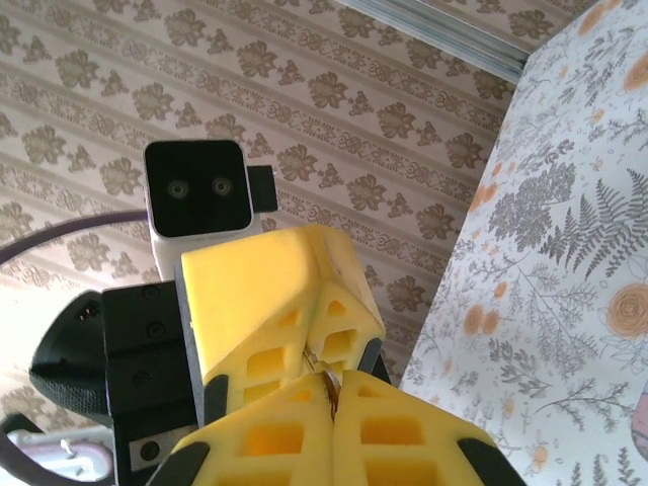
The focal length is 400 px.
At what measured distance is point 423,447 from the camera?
62 mm

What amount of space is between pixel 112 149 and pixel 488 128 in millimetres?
676

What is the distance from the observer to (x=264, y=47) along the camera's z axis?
27.57 inches

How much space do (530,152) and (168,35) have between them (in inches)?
24.56

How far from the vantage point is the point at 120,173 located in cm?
68.5

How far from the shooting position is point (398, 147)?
71.7 centimetres

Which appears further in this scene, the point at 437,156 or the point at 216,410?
the point at 437,156

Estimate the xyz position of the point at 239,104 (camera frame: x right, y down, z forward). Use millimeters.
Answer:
(-155, -244, 698)

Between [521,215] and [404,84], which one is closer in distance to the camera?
[521,215]

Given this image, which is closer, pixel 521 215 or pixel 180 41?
pixel 521 215

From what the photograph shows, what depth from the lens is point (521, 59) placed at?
69.5 cm

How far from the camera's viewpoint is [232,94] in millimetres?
697

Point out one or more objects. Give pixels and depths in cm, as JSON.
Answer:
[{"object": "key", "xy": [326, 376], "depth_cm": 8.7}]

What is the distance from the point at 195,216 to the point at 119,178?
0.61m

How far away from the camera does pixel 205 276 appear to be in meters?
0.10

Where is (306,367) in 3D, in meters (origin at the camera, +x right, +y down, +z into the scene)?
(-0.005, 0.031, 0.100)

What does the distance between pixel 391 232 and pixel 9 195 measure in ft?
2.19

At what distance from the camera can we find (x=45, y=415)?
675 millimetres
